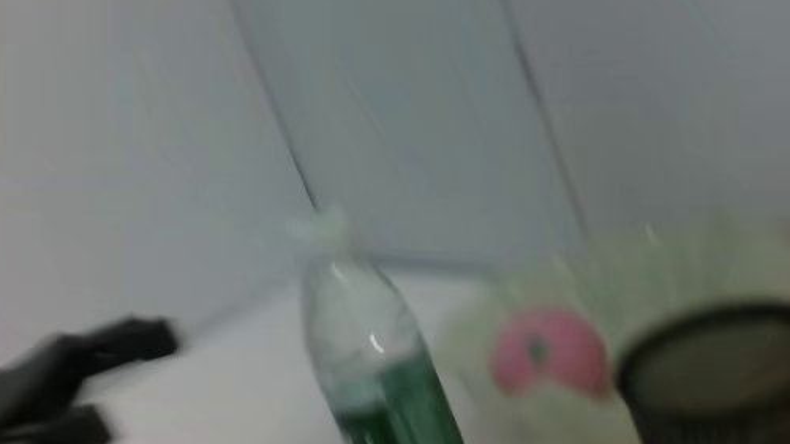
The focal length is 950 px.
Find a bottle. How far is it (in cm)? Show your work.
Position in the image: (375, 392)
Edge pixels: (320, 385), (426, 344)
Size in pixels = √((426 − 320)² + (385 − 344)²) = 114 px
Actual size ≈ 5.7 cm
Distance = focal length × actual size / size in pixels = 950 × 5.7 / 114 = 47.5 cm
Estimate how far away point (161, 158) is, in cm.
94.7
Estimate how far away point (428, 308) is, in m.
0.797
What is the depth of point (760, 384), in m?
0.389
